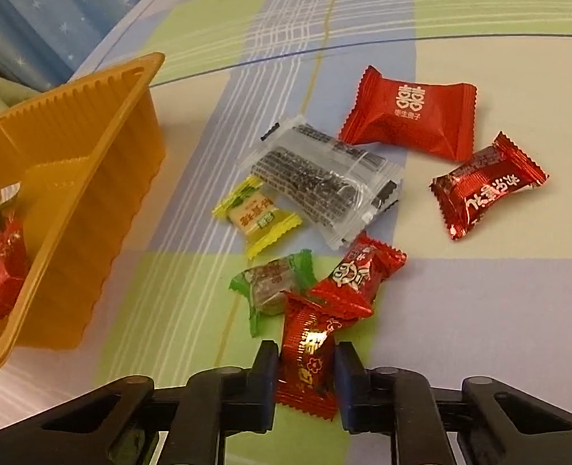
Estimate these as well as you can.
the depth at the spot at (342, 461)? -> 14.8 cm.
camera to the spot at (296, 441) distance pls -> 15.9 cm from the camera.
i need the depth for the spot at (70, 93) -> It's about 29.8 cm away.
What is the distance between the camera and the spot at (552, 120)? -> The spot at (552, 120) sits about 19.3 cm away.
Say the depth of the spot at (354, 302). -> Close to 16.5 cm.
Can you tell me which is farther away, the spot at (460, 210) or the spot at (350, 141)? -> It would be the spot at (350, 141).
